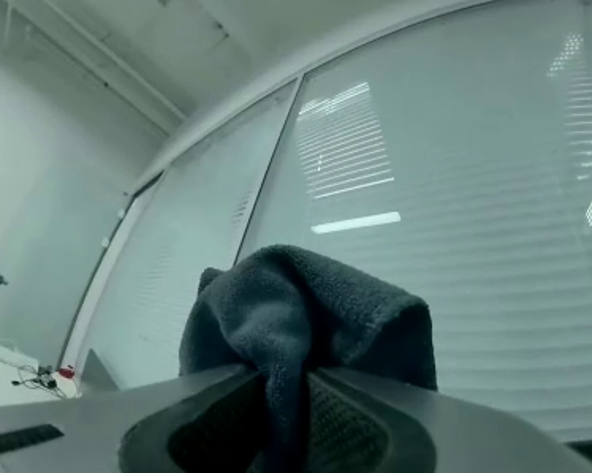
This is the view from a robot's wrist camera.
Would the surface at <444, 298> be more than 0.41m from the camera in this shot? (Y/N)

N

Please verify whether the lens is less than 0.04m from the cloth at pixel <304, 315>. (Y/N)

N

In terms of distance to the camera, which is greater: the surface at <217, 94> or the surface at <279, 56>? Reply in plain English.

Given the surface at <217, 94> and the surface at <279, 56>, the farther one from the lens is the surface at <217, 94>.

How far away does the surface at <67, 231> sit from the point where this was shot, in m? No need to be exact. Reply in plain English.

Looking through the camera, the surface at <67, 231> is about 1.8m away.

